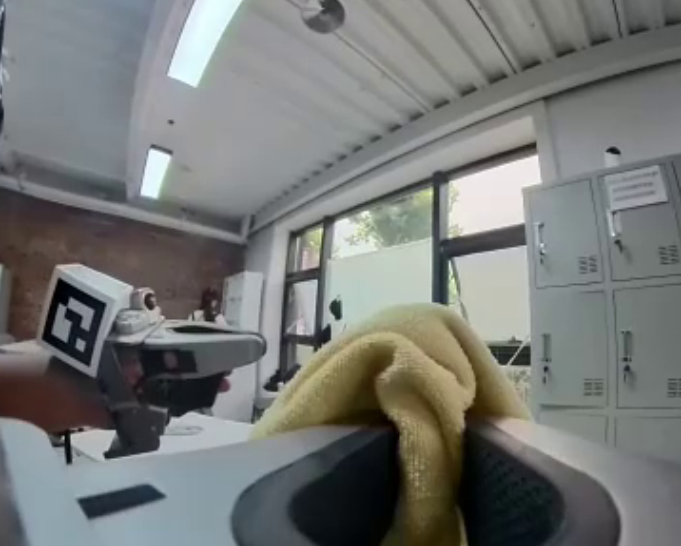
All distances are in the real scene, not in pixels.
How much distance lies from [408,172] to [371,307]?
135.2cm

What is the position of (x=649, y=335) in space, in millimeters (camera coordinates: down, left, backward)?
(220, -972, -569)

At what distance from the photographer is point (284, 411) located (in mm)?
101

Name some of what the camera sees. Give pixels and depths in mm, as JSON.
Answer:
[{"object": "cloth", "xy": [402, 415], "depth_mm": 90}]

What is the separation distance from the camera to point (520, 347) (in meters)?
1.565

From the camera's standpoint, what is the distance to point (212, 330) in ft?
0.997

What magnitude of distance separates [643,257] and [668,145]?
87.3cm

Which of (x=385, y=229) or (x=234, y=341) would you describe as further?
(x=385, y=229)

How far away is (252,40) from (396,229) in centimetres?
196.2

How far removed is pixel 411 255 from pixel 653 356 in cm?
206.9

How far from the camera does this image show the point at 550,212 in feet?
3.033

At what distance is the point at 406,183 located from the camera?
8.700ft

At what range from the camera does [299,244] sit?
14.192 feet

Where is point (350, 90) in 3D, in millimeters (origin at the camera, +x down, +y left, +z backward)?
(-1369, -11, -1995)

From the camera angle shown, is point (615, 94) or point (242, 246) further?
point (242, 246)

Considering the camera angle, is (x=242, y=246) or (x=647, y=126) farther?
(x=242, y=246)

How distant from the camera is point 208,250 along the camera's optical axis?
4.742m

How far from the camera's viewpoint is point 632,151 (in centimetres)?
92.5
